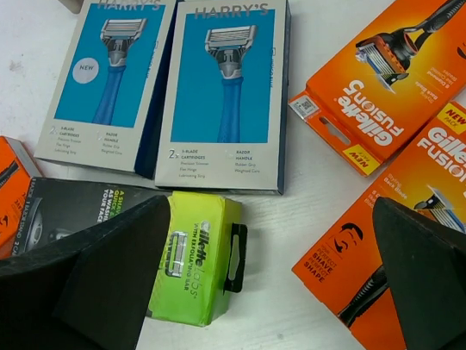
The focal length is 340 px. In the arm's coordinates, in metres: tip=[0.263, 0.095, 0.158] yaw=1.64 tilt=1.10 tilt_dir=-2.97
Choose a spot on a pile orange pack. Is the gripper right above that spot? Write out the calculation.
Pile orange pack: pixel (17, 168)
Spot straight below the gripper: (303, 217)
Error right in the picture ≈ -0.283 m
Error up in the picture ≈ 0.047 m
Picture right, in the arm's axes = (cos(yaw), sin(yaw)) = (cos(1.64), sin(1.64)) = (-0.069, 0.998)
Picture up, in the arm's axes = (-sin(yaw), cos(yaw)) = (-0.998, -0.069)
Move = error right × picture right + error up × picture up = -0.283 × (-0.069, 0.998) + 0.047 × (-0.998, -0.069) = (-0.027, -0.286) m
Target = tip + move = (0.263, 0.095) + (-0.027, -0.286) = (0.236, -0.191) m
Distance to move = √((-0.027)² + (-0.286)²) = 0.287 m
Lined up (within 0.02 m)? 0.287 ≥ 0.02, so no
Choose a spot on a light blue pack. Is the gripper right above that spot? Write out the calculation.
Light blue pack: pixel (224, 122)
Spot straight below the gripper: (303, 217)
Error right in the picture ≈ -0.067 m
Error up in the picture ≈ 0.082 m
Picture right, in the arm's axes = (cos(yaw), sin(yaw)) = (cos(1.64), sin(1.64)) = (-0.069, 0.998)
Picture up, in the arm's axes = (-sin(yaw), cos(yaw)) = (-0.998, -0.069)
Move = error right × picture right + error up × picture up = -0.067 × (-0.069, 0.998) + 0.082 × (-0.998, -0.069) = (-0.077, -0.073) m
Target = tip + move = (0.263, 0.095) + (-0.077, -0.073) = (0.186, 0.022) m
Distance to move = √((-0.077)² + (-0.073)²) = 0.106 m
Lined up (within 0.02 m)? 0.106 ≥ 0.02, so no
